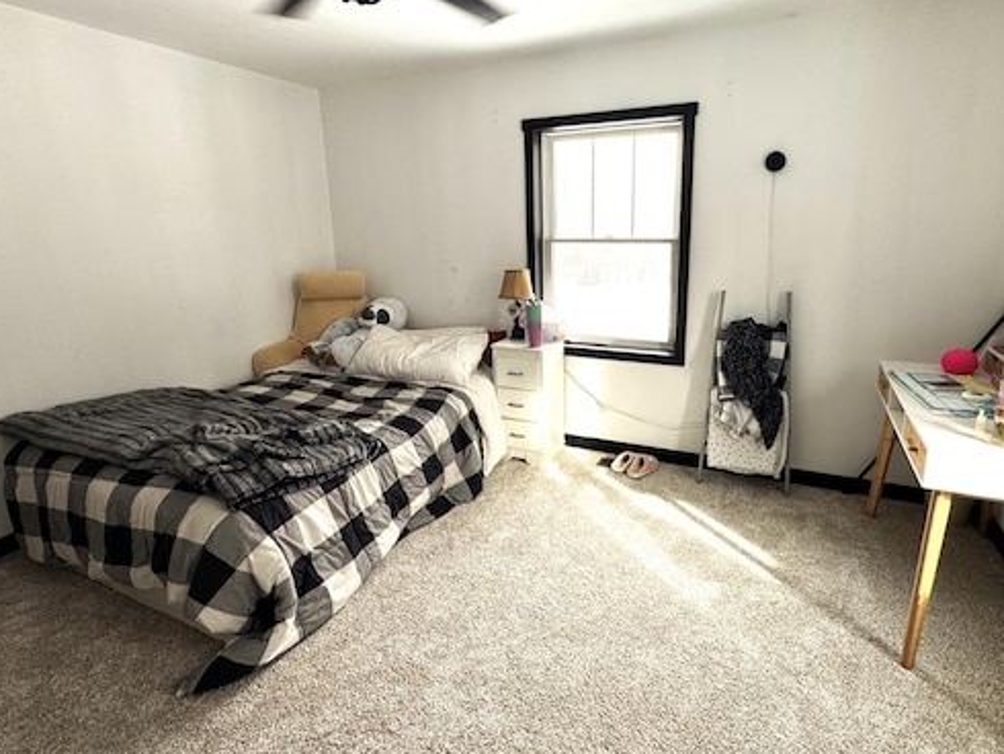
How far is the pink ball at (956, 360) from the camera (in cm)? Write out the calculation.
Edges: (939, 362), (978, 362)
Real size ≈ 15.8 cm
Apparent size = 978 - 939 = 39 px
Focal length ≈ 520 px
Depth = focal length * real size / apparent size = 520 * 15.8 / 39 = 210.7 cm
